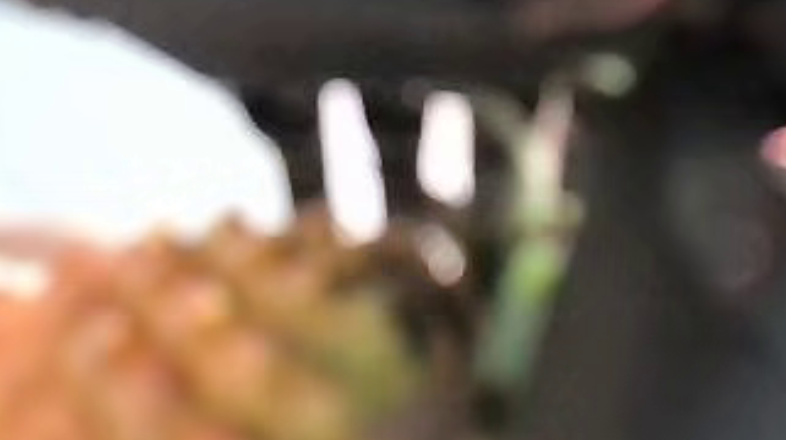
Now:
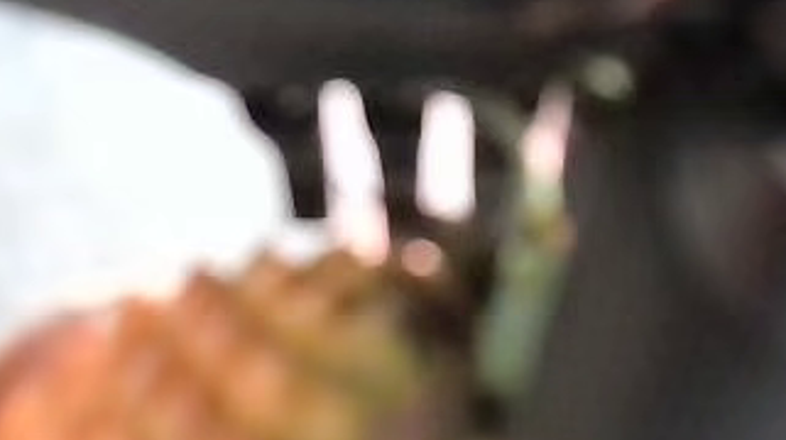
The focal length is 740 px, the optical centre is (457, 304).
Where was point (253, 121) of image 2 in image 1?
on the gripper
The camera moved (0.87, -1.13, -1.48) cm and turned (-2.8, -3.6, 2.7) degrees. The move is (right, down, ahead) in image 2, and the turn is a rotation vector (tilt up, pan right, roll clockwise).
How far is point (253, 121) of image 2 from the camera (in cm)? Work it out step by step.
In image 1: it moves with the camera, so can't triangulate
Depth by eye ~ 12.8 cm
